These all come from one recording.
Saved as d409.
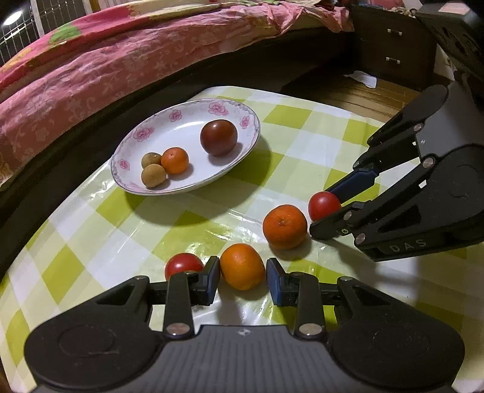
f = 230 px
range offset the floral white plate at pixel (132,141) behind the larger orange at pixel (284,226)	4.3 in.
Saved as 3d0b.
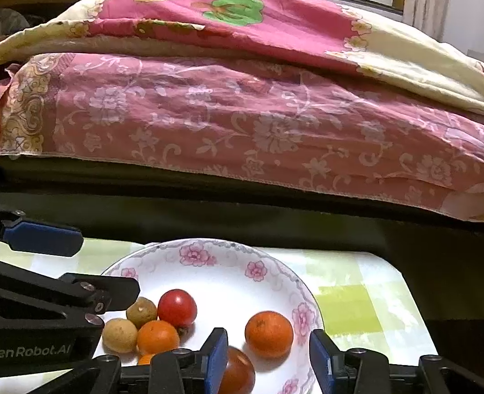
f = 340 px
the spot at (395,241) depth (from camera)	12.8 in.
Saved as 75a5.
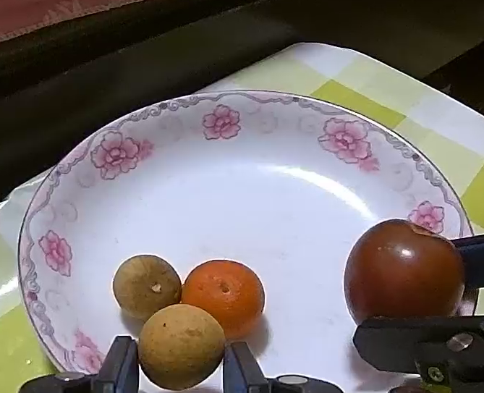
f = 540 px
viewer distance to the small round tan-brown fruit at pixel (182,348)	5.8 in.
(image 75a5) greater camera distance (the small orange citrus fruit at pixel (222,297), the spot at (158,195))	The spot at (158,195).
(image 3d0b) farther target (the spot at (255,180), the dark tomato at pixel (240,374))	The spot at (255,180).
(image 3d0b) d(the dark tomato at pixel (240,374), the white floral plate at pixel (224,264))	4.8 in.
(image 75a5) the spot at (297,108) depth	10.6 in.
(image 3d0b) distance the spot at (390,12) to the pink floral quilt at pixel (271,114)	105.2 in.
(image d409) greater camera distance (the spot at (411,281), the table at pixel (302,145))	The table at pixel (302,145).
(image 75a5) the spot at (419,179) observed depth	9.3 in.
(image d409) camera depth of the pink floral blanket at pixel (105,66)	9.2 in.
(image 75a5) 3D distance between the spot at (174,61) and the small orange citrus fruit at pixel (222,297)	6.5 in.
